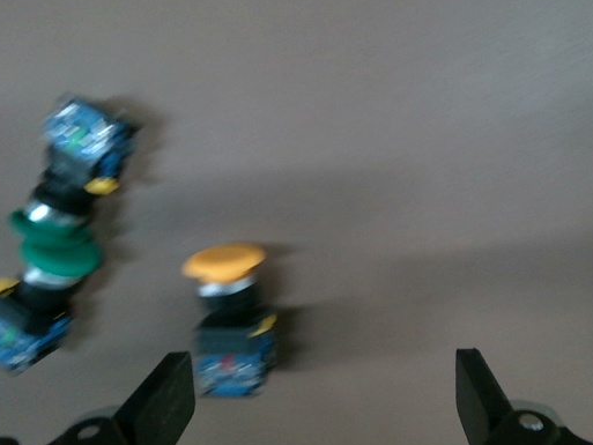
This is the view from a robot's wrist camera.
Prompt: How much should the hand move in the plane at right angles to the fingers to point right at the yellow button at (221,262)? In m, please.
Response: Left by 0.058 metres, then up by 0.016 metres.

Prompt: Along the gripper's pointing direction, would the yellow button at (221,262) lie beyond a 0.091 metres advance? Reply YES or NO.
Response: NO.

